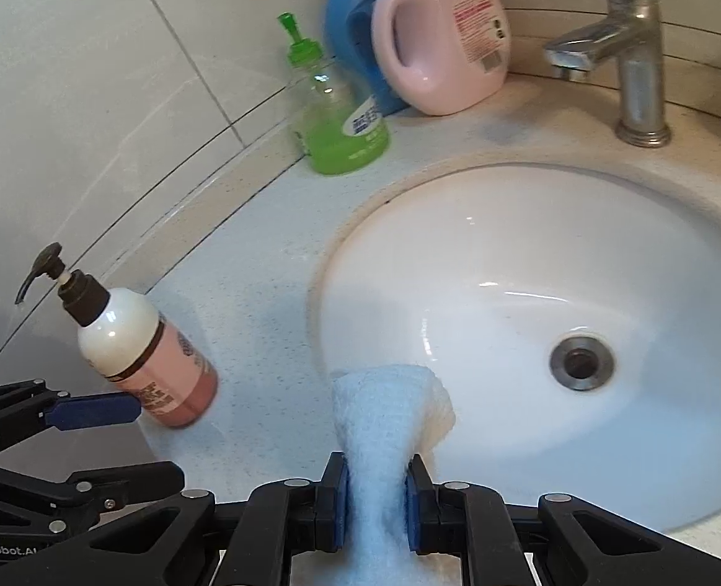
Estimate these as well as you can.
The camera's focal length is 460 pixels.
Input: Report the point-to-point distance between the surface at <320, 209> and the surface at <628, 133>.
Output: 11.1 in
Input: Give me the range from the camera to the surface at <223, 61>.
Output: 16.8 in
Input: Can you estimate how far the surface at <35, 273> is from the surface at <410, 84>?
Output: 14.2 in
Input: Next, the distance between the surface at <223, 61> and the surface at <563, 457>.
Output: 19.4 in
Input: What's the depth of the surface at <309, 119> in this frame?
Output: 16.4 in
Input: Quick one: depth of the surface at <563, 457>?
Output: 13.3 in
